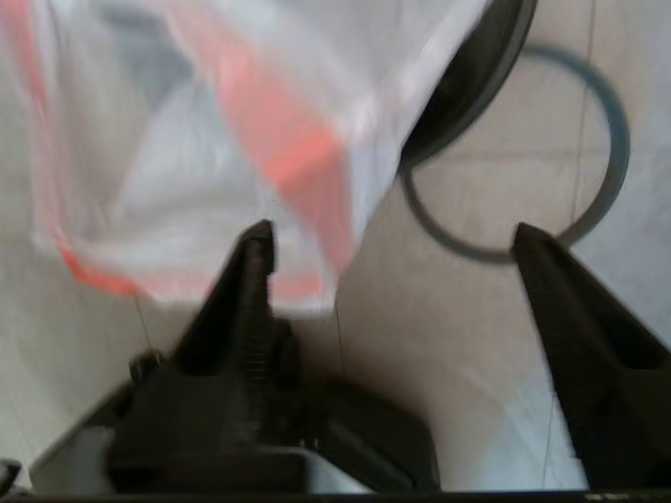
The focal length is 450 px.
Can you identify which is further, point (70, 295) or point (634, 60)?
point (70, 295)

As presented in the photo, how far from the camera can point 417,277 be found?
1.990ft

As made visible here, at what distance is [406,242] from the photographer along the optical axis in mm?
591

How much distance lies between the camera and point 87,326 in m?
0.75

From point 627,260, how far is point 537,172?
0.545 feet

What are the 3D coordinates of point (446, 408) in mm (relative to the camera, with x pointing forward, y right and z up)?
(676, 170, -241)

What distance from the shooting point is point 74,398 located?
0.81 m

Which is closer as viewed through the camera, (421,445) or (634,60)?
(634,60)

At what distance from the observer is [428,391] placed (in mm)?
671

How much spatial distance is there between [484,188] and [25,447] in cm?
95.8

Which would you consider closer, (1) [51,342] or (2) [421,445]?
(2) [421,445]

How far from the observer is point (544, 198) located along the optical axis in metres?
0.53

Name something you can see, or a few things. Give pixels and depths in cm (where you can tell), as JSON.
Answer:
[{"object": "bin", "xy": [610, 154], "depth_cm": 49.8}, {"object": "bag", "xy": [194, 175]}]

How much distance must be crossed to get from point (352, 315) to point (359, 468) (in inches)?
9.15

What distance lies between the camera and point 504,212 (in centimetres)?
55.0

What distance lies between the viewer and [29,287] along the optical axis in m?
0.74

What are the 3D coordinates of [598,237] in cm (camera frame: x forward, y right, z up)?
(53.7, 32.7, 1.7)

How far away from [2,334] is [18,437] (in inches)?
9.08
